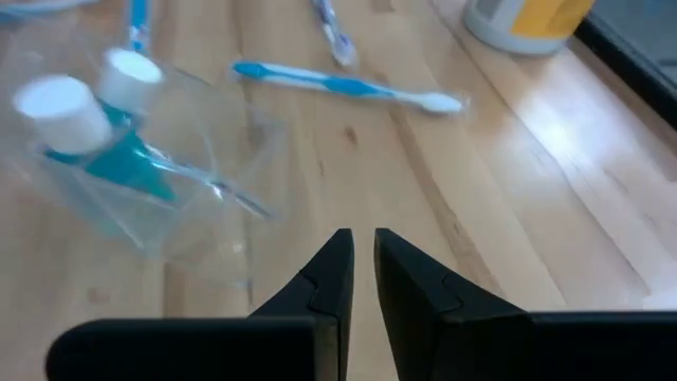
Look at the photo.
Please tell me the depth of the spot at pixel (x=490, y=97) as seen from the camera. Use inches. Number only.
11.6
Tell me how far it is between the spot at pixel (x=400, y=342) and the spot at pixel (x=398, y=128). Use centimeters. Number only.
20.3
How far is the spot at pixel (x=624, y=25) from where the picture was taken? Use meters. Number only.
0.351
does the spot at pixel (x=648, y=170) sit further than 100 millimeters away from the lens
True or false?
True
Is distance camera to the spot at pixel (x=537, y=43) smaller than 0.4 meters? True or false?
True
